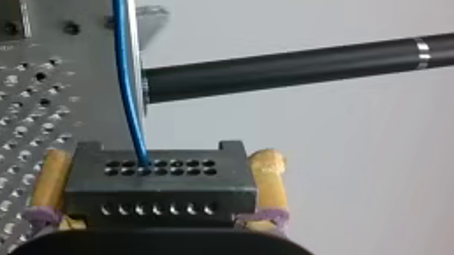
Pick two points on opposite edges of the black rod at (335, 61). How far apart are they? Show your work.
Actual span: about 2.6 cm
Edges: (334, 47), (338, 77)
Apparent span = sqrt((338 - 334)^2 + (77 - 47)^2) = 30 px
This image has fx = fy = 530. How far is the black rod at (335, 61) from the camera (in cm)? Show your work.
Distance from the camera = focal length * actual span / apparent span = 530 * 2.6 / 30 = 45.9 cm
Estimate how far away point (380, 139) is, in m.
0.503
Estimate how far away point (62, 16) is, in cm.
37.9
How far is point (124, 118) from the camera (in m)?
0.409
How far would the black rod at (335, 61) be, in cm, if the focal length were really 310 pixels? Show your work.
Distance from the camera = focal length * actual span / apparent span = 310 * 2.6 / 30 = 26.9 cm
